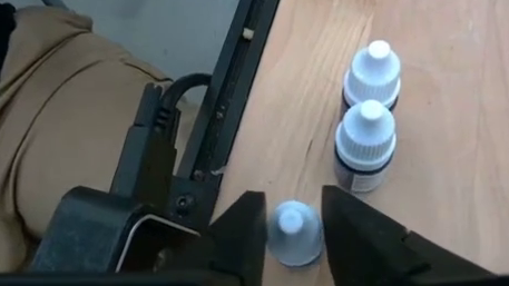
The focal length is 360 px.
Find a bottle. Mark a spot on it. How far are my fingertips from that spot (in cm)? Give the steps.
Where the fingertips would meet: pixel (293, 199), depth ≈ 10.9 cm
Bottle: pixel (364, 143), depth ≈ 9.9 cm
Ahead = object depth - fingertip depth = 9.9 - 10.9 = -1.0 cm
Right of the fingertips ≈ 1.8 cm
Down from the fingertips ≈ -1.7 cm
Total distance = √(ahead² + right² + down²) = √((-1.0)² + 1.8² + (-1.7)²) = 2.7 cm
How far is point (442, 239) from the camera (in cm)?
12.3
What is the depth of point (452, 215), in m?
0.125
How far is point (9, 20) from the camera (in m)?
0.482
